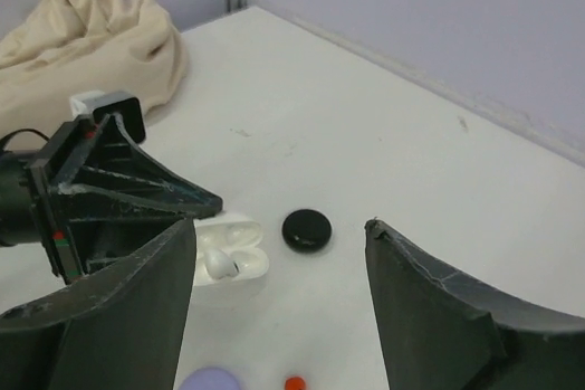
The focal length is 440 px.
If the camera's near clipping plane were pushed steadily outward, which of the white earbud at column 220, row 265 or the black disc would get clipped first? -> the white earbud
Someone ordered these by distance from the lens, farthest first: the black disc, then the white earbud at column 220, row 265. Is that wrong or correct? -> correct
